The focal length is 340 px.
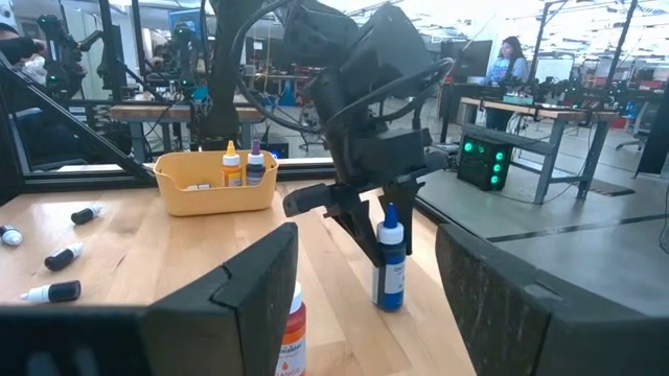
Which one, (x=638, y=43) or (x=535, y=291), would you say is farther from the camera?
(x=638, y=43)

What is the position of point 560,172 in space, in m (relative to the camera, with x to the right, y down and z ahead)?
(2.348, -0.136, 3.470)

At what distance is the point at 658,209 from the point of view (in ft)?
10.535

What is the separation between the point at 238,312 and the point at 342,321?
31.3 cm

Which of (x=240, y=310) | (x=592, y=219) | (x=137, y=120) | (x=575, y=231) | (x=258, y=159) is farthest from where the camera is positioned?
(x=592, y=219)

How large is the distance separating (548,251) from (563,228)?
1.729ft

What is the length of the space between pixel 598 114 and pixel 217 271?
3722 mm

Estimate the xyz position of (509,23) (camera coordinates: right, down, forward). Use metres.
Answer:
(2.023, -1.877, 3.861)

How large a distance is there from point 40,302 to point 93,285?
47 millimetres

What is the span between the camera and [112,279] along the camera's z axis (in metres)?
0.396

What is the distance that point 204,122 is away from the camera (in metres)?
0.673

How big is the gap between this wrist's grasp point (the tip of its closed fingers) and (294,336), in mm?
168

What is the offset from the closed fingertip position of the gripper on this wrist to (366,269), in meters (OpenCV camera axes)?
(0.032, 0.092, 0.336)

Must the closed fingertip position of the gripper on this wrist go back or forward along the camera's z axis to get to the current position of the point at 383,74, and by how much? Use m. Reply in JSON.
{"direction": "forward", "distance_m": 0.192}

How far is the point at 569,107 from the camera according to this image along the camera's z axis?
9.527ft

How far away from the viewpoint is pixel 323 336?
327 millimetres

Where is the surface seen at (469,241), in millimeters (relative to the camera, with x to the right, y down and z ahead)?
(36, 15, 88)

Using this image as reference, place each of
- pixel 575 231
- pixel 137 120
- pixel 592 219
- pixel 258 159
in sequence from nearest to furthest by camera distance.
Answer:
pixel 258 159 < pixel 137 120 < pixel 575 231 < pixel 592 219

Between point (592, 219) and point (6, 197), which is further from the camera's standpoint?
point (592, 219)

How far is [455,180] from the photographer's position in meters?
3.770

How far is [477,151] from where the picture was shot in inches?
136.95

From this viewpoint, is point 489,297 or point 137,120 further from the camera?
point 137,120

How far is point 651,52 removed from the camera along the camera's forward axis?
141.97 inches

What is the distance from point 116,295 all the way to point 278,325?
0.372 metres

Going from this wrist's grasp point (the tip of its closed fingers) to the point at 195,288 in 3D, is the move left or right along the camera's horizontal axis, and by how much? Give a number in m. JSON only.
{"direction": "left", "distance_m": 0.037}

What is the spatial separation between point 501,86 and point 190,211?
3.625 m

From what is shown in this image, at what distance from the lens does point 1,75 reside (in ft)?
1.894
